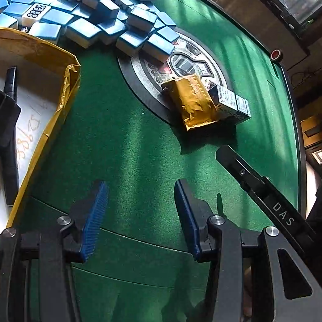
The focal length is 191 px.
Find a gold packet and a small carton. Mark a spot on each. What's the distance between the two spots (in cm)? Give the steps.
Gold packet: pixel (192, 102), depth ~ 23.6 cm
Small carton: pixel (231, 102), depth ~ 25.8 cm
Difference in the image plane ~ 6.8 cm
Depth difference = 25.8 - 23.6 = 2.2 cm
Distance = sqrt(difference in the image plane**2 + depth difference**2) = sqrt(6.8**2 + 2.2**2) = 7.1 cm
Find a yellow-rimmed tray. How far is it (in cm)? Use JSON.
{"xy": [70, 80], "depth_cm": 15.9}
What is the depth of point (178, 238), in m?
0.192
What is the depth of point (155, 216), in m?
0.193
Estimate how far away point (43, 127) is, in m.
0.169
